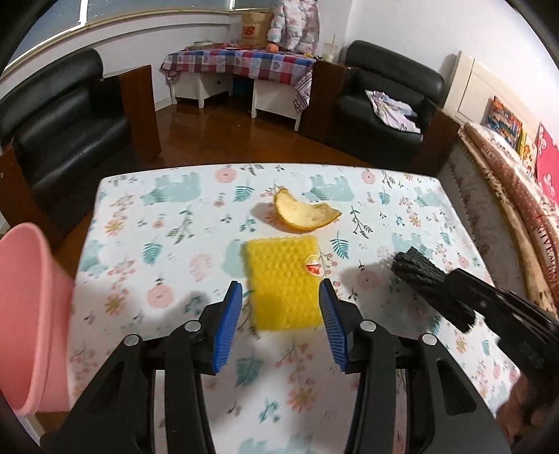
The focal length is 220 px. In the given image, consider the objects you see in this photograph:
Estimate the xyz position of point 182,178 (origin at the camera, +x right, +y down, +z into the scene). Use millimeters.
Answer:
(-110, -57, 220)

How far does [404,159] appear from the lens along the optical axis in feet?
3.503

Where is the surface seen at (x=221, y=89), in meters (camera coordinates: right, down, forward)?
(-0.545, -1.301, 1.625)

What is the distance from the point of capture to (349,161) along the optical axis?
1.235 metres

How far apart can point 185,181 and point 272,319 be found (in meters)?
0.171

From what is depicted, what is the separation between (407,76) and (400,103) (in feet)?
1.015

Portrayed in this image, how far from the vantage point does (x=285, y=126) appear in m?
1.430

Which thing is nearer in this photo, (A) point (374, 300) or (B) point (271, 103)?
(A) point (374, 300)

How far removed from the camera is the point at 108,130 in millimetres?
635

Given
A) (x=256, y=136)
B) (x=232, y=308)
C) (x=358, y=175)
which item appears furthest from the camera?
(x=256, y=136)

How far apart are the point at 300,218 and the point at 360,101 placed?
120.5cm

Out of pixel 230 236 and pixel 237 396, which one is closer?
pixel 237 396

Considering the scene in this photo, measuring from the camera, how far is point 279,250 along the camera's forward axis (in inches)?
7.31

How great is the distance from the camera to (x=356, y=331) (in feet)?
0.245

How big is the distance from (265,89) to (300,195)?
139.4 centimetres

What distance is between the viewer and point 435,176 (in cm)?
105.0

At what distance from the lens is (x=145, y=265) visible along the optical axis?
0.161m

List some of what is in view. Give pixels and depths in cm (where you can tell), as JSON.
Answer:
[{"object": "checked side table", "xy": [241, 63], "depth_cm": 111.9}, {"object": "pink bin", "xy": [31, 314]}, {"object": "yellow foam fruit net", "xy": [285, 281]}, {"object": "orange peel", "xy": [304, 215], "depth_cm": 21.0}]
